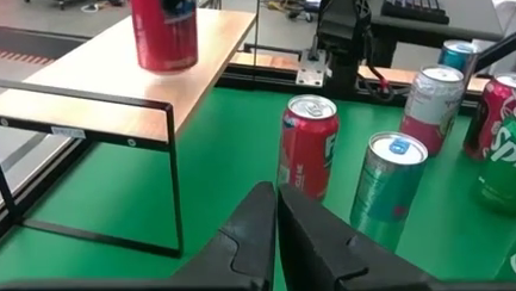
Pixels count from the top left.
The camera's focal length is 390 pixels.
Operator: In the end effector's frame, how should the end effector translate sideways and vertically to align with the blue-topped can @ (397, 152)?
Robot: Right 13.0 centimetres, then down 8.0 centimetres.
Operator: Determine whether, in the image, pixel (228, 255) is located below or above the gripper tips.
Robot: Below.
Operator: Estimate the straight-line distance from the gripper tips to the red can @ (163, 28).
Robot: Approx. 29.5 centimetres.
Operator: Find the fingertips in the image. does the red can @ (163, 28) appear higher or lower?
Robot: Higher.
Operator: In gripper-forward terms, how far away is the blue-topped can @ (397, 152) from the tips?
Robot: Approx. 22.3 centimetres.
